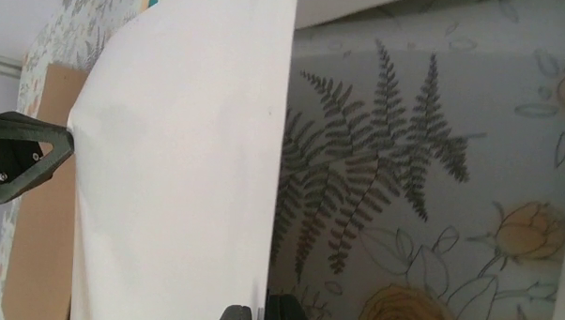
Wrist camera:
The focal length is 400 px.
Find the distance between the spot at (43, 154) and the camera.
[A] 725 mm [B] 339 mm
[B] 339 mm
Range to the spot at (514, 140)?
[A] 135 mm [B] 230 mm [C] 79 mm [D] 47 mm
[A] 135 mm
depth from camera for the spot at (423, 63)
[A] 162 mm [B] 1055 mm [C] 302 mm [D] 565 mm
[A] 162 mm
